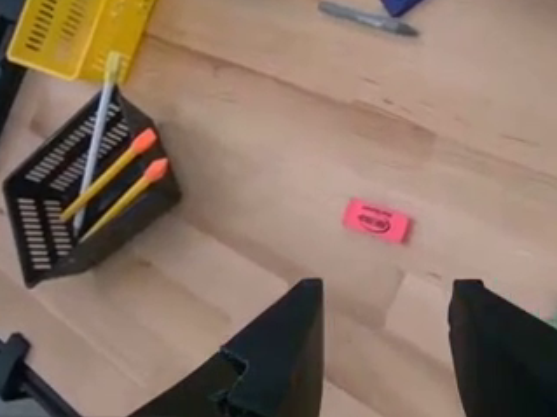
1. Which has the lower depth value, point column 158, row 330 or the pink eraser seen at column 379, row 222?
the pink eraser seen at column 379, row 222
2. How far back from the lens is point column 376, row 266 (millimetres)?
385 mm
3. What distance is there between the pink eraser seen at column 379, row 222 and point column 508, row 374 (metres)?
0.311 m
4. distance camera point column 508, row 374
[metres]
0.076 m
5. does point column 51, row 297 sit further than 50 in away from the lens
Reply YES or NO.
NO
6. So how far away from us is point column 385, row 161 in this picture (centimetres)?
39.5 cm
